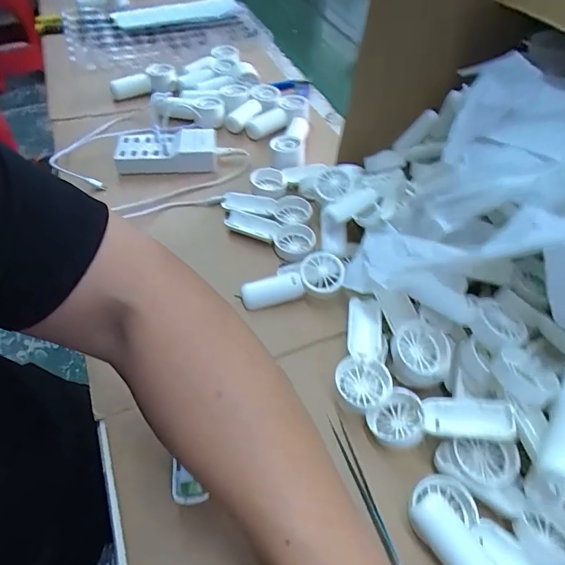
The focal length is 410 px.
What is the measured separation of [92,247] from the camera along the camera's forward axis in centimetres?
22.9

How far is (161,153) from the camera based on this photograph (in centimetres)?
56.5

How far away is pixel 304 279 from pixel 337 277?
1.33 inches

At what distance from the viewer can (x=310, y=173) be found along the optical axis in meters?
0.54

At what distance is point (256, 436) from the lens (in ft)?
0.70

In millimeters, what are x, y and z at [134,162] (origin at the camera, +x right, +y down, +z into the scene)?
(-205, -165, 572)

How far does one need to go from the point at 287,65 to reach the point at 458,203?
22.36 inches

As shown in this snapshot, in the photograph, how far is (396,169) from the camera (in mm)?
483

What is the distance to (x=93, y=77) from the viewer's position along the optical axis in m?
0.75

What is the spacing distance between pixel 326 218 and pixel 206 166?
7.92 inches

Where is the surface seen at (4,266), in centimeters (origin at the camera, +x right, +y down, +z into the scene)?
(-15.8, -0.9, 23.6)

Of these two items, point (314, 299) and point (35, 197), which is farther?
point (314, 299)

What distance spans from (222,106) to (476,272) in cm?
47.0

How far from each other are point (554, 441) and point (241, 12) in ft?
3.36

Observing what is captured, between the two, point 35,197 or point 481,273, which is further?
point 481,273

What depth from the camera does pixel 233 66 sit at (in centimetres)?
71.0

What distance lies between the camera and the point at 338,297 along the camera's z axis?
42.6 cm

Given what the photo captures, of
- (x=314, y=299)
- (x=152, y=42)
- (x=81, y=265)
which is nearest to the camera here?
(x=81, y=265)

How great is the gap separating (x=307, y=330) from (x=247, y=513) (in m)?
0.24

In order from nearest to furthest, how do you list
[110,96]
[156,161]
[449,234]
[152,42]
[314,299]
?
1. [449,234]
2. [314,299]
3. [156,161]
4. [110,96]
5. [152,42]

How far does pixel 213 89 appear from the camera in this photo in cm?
67.8

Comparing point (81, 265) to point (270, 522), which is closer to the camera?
point (270, 522)

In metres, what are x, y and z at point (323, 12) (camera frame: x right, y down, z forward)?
(0.103, -0.681, 1.047)
